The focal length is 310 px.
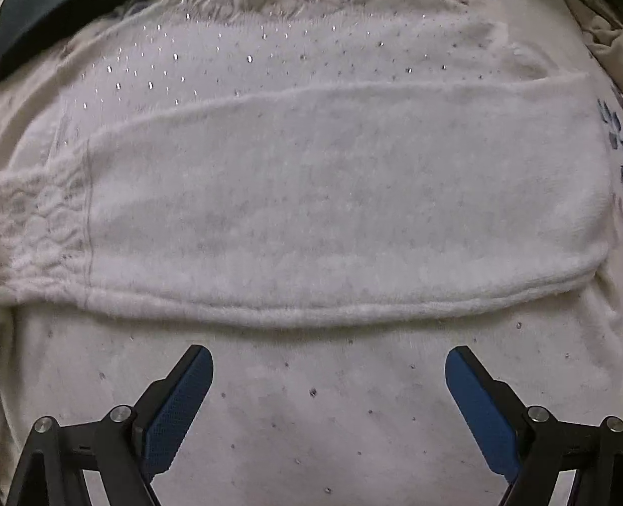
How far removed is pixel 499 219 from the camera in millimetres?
140

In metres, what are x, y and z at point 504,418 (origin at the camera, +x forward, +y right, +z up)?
(0.060, 0.049, -0.042)

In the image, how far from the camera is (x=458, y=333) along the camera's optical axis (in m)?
0.135

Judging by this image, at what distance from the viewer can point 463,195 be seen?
143 mm

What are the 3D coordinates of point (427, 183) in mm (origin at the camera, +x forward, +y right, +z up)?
(144, 57, 35)

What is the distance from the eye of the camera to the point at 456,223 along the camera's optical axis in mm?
141

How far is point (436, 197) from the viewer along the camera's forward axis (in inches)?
5.64

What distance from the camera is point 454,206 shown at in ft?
0.467

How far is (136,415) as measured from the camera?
0.064 m

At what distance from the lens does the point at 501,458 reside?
56 millimetres

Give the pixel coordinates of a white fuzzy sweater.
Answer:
(330, 203)

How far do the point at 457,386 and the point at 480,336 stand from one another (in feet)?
0.171
